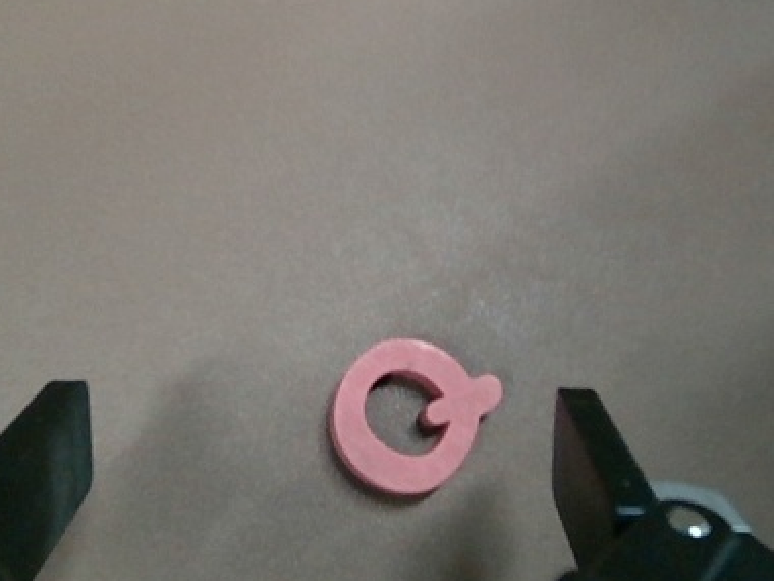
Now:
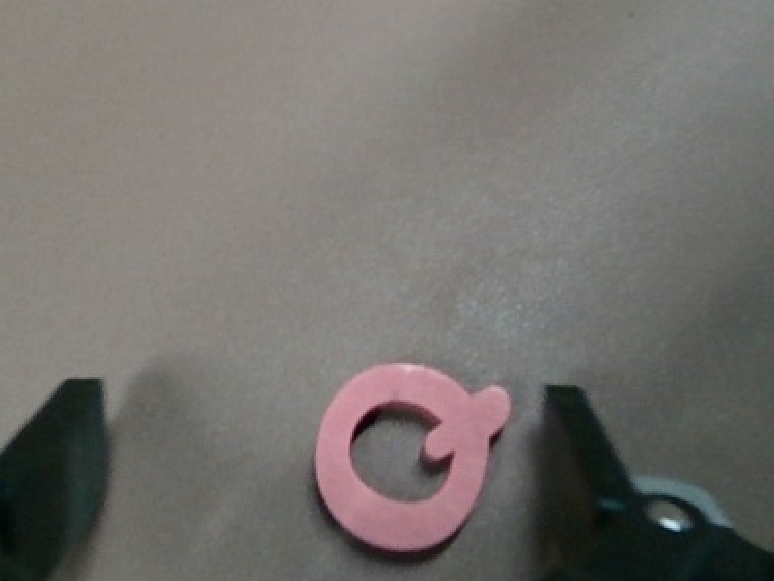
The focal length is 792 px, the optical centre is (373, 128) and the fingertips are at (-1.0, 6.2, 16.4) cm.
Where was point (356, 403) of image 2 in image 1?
[375, 365]
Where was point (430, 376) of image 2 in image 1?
[440, 355]
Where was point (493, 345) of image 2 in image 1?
[493, 341]
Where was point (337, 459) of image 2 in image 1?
[353, 407]
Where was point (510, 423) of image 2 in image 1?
[499, 407]
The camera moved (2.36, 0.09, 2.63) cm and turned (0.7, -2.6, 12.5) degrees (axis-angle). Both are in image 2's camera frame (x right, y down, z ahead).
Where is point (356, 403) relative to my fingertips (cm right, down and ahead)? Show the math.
Match in image 1: (375, 365)
Lens distortion: small
Corrected for the turn = (375, 365) rotated by (-0.7, 2.6, -12.5) degrees = (463, 366)
Parallax in x = 463 − 356 = 107 px
Pixels from centre = 463 − 373 = 90 px
Depth = (focal length × move right − pixels from centre × move ahead) / parallax = (792 × 2.36 − 90 × 2.63) / 107 = (1869.12 − 236.7) / 107 = 1632.42 / 107 = 15.3 cm
Right of the camera = (x − centre x) × depth / focal length = (356 − 373) × 15.3 / 792 = -0.3 cm
Down from the camera = (y − centre y) × depth / focal length = (403 − 128) × 15.3 / 792 = 5.3 cm
From the fingertips = (right, down, depth) − fingertips = (-0.3, 5.3, 15.3) − (-1.0, 6.2, 16.4) = (0.7, -0.9, -1.1) cm
Would closing now pinch that exact spot? maybe
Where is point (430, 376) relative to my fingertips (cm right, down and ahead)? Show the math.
Match in image 1: (440, 355)
Lens distortion: small
Corrected for the turn = (440, 355) rotated by (-0.7, 2.6, -12.5) degrees = (526, 343)
Parallax in x = 526 − 430 = 96 px
Pixels from centre = 526 − 373 = 153 px
Depth = (focal length × move right − pixels from centre × move ahead) / parallax = (792 × 2.36 − 153 × 2.63) / 96 = (1869.12 − 402.39) / 96 = 1466.73 / 96 = 15.3 cm
Right of the camera = (x − centre x) × depth / focal length = (430 − 373) × 15.3 / 792 = 1.1 cm
Down from the camera = (y − centre y) × depth / focal length = (376 − 128) × 15.3 / 792 = 4.8 cm
From the fingertips = (right, down, depth) − fingertips = (1.1, 4.8, 15.3) − (-1.0, 6.2, 16.4) = (2.1, -1.4, -1.1) cm
Would closing now pinch that exact spot? maybe
